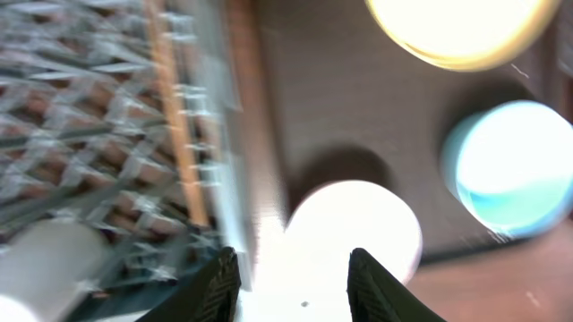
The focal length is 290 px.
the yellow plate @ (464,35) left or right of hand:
right
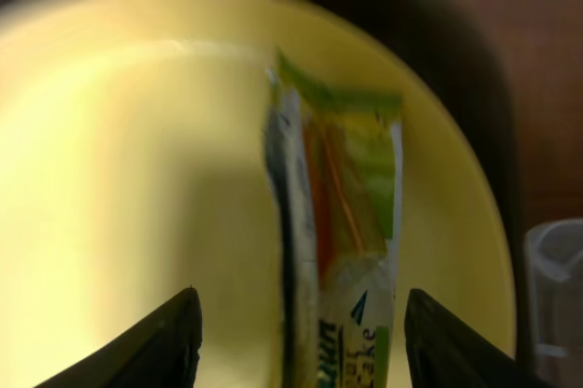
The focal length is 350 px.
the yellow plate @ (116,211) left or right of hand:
left
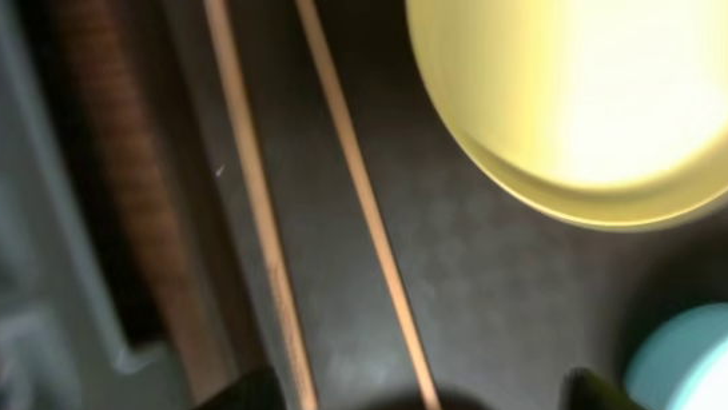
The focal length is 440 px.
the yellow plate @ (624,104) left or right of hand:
right
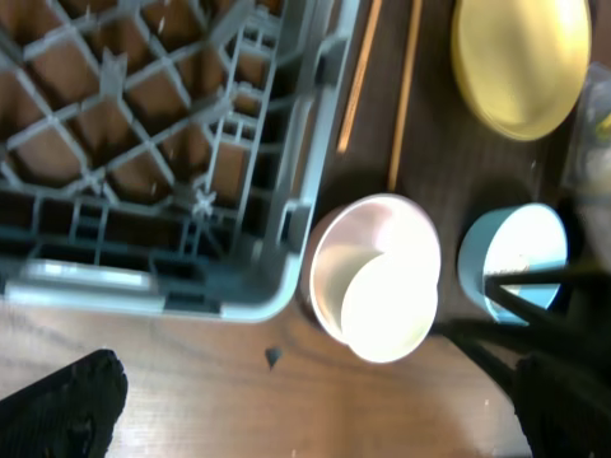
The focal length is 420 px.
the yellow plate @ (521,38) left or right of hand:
right
